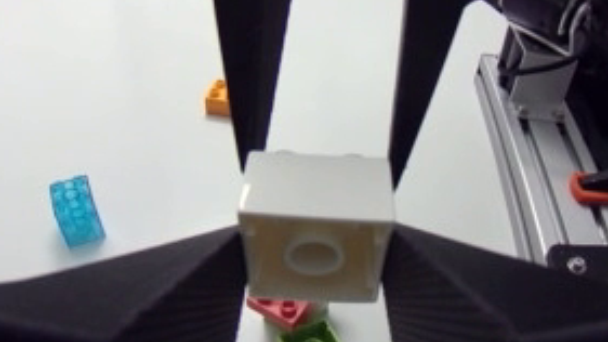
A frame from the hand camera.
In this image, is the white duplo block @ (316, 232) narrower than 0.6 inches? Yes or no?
no

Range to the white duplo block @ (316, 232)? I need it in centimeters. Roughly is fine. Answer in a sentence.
The white duplo block @ (316, 232) sits 10 centimeters from the camera.

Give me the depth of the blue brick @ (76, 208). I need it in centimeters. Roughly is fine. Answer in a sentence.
Seen from the camera, the blue brick @ (76, 208) lies at a depth of 31 centimeters.

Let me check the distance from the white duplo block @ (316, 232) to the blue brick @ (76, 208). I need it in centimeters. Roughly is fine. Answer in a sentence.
The blue brick @ (76, 208) lies at a distance from the white duplo block @ (316, 232) of about 28 centimeters.

